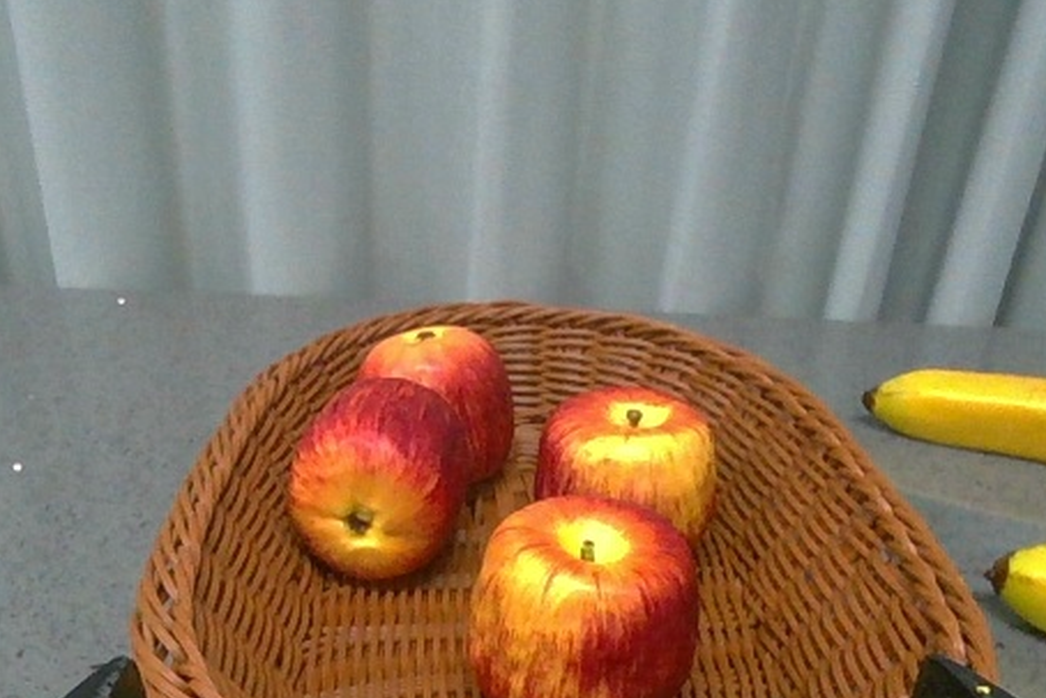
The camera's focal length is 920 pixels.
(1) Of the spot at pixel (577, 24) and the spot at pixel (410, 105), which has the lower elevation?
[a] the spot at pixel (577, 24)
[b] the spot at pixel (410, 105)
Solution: b
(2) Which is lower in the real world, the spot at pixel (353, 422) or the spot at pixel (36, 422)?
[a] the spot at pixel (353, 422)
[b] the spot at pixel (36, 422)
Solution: b
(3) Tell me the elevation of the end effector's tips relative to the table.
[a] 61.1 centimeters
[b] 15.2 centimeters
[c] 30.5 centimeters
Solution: b
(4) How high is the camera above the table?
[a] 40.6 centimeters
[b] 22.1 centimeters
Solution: b
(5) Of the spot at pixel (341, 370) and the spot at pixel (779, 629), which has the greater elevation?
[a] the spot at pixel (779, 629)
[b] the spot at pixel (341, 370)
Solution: b
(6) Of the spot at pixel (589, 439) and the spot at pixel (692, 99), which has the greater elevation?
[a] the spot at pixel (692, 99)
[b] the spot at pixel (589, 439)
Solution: a
